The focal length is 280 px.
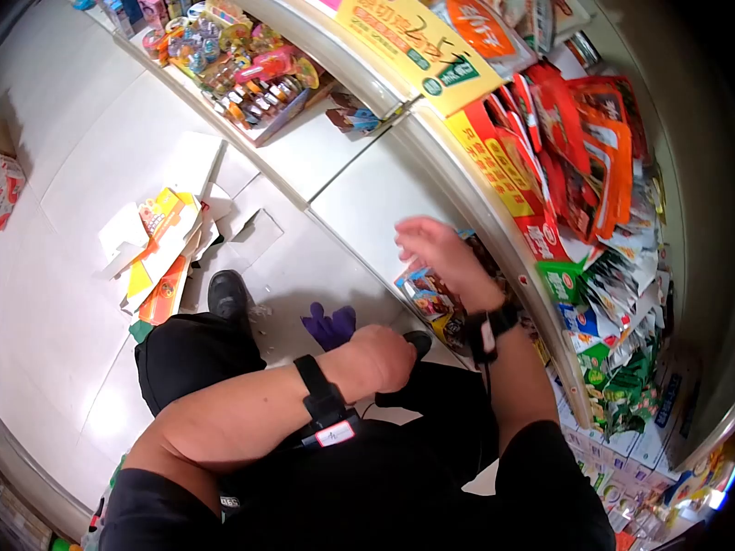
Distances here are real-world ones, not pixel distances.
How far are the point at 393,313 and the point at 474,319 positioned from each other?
1.809 ft

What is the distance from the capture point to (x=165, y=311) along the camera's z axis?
59.5cm

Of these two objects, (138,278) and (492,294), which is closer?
(492,294)

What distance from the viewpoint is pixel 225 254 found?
69.2cm

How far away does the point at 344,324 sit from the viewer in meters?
0.404

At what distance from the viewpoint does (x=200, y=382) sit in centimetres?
23.9

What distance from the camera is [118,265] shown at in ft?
1.614

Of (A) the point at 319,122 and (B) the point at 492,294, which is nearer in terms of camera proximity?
(B) the point at 492,294

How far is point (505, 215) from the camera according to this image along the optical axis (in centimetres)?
28.7

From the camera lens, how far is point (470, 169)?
0.267 metres

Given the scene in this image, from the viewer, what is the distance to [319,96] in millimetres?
542

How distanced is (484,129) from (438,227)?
0.184 metres

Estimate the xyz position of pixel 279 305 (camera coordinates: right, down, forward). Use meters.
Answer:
(-0.245, 0.085, 0.763)

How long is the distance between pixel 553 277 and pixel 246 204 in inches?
28.24

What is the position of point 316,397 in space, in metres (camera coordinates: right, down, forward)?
(-0.046, 0.114, 0.243)

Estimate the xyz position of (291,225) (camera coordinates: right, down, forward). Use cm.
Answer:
(-21.1, -14.0, 76.0)

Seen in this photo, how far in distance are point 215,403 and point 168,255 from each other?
1.858 feet

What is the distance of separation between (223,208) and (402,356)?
2.019 ft

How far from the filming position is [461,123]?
238 millimetres

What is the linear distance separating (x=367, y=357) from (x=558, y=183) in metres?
0.255
